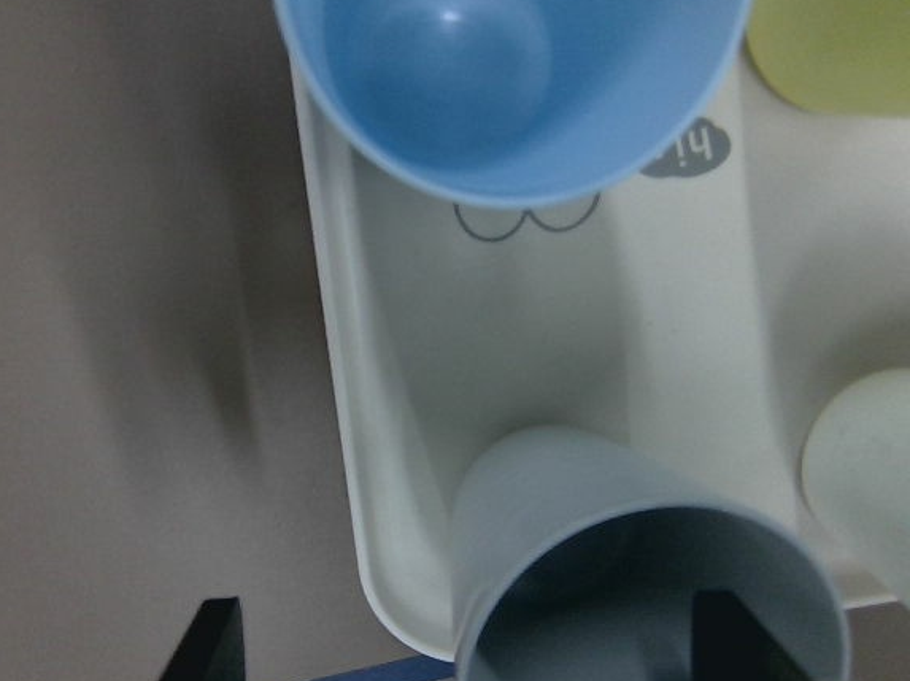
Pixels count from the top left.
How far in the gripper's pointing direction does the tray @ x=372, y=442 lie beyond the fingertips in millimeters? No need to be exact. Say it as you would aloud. fifty-four millimetres
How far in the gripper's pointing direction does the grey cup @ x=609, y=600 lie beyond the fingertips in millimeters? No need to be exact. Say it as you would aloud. forty-six millimetres
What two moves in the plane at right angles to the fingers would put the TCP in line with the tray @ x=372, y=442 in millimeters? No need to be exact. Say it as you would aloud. left: twenty-two millimetres, up: twenty-four millimetres
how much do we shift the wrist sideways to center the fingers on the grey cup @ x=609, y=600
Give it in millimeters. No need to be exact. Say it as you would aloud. right: forty-five millimetres
